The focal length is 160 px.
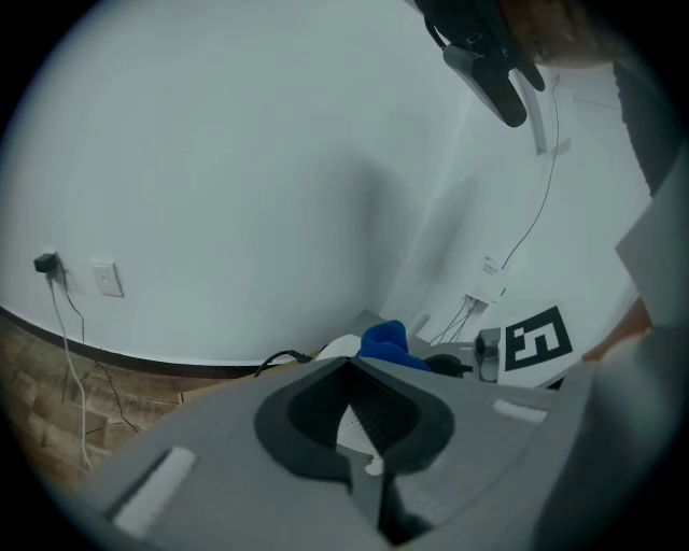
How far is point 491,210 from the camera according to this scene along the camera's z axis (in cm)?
48.2

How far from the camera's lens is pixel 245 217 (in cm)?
28.6

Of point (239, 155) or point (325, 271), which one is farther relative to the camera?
point (325, 271)

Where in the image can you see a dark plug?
(45, 263)

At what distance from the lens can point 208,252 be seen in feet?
0.918

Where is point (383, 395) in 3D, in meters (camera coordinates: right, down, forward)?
(0.019, 0.059, 0.068)

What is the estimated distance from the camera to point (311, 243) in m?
0.372

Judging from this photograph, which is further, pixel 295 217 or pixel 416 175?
pixel 416 175

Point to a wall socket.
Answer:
(107, 278)

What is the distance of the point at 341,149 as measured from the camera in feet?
0.959

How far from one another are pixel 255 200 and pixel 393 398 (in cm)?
35.8

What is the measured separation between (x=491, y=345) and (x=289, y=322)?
1.497 feet

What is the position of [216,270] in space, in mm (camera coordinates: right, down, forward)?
(-285, -11, 304)

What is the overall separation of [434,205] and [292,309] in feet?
1.781

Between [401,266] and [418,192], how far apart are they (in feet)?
0.800

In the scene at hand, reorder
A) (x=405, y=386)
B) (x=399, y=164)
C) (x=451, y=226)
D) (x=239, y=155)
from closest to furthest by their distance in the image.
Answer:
1. (x=405, y=386)
2. (x=239, y=155)
3. (x=399, y=164)
4. (x=451, y=226)

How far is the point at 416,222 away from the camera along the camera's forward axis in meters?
0.473

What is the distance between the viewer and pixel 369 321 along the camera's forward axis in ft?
1.417

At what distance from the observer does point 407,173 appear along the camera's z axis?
37.9 cm
